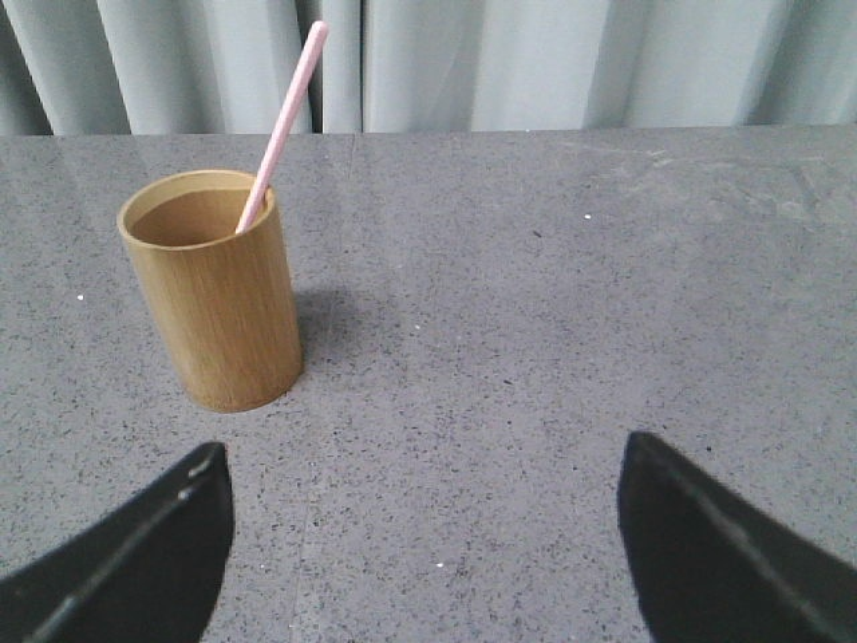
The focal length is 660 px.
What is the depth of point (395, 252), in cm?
54.2
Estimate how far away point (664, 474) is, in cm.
9.7
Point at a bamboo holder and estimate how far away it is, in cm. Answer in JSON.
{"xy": [214, 288], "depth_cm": 34.6}
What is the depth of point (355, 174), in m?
0.635
